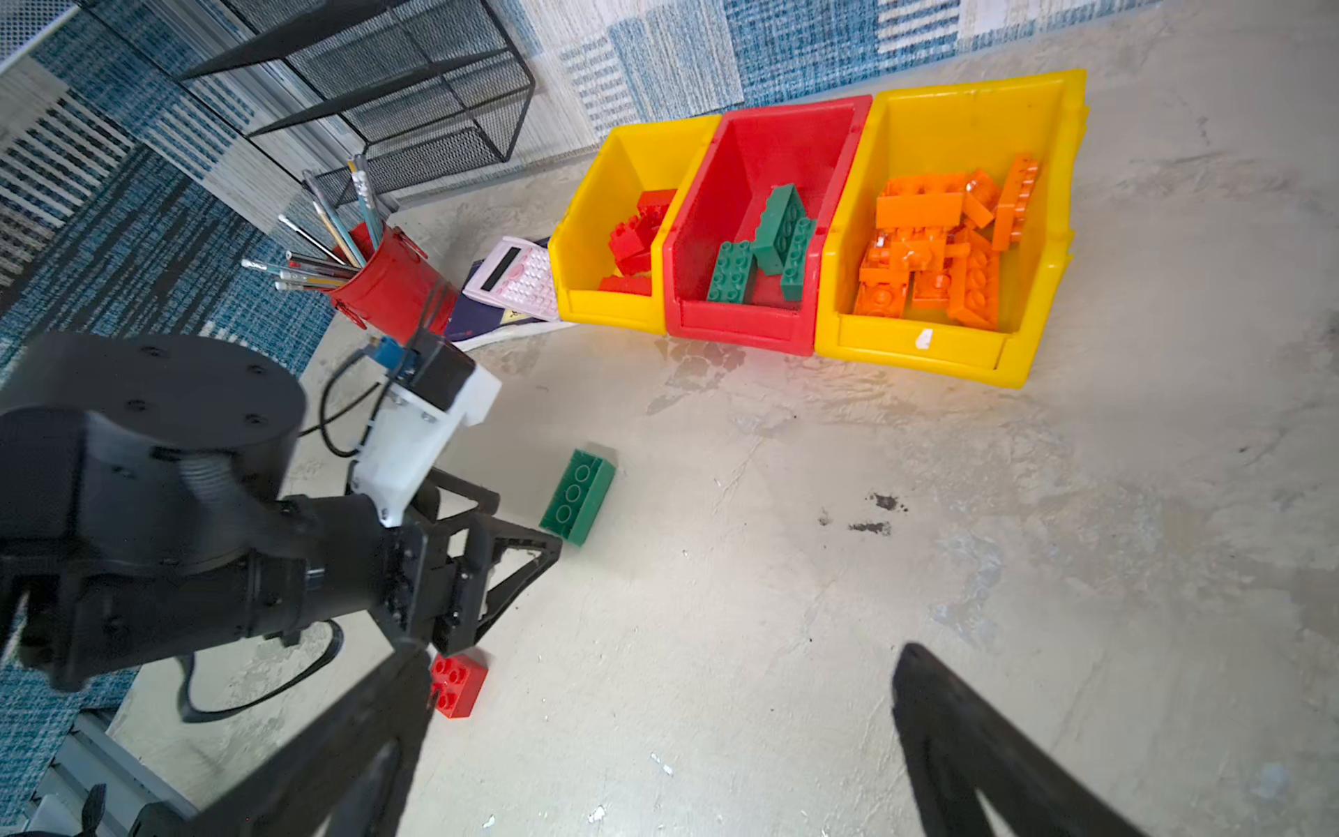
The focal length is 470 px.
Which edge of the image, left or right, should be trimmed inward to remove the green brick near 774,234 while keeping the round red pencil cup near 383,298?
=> right
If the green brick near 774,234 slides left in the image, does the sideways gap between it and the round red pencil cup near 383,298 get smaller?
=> yes
